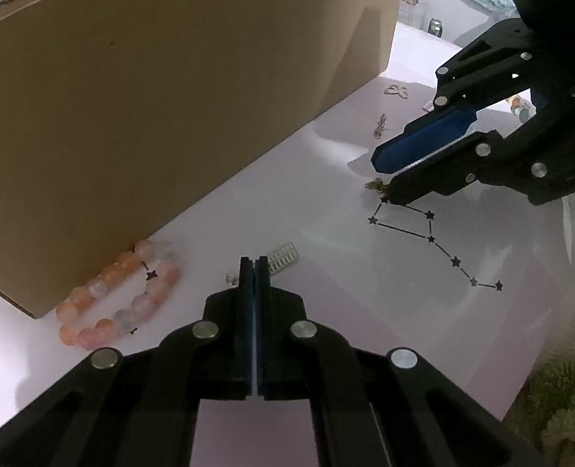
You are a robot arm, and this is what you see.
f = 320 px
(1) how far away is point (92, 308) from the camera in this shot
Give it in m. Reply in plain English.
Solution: 0.117 meters.
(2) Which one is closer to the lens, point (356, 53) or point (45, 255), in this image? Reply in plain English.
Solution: That would be point (45, 255).
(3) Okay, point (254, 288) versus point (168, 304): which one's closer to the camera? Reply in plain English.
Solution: The closer one is point (254, 288).
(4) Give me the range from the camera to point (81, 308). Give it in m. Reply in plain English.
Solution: 0.114 meters or so.
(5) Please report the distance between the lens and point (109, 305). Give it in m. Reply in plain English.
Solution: It's roughly 0.118 meters from the lens.
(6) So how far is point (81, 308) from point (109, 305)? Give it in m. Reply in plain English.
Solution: ~0.013 meters
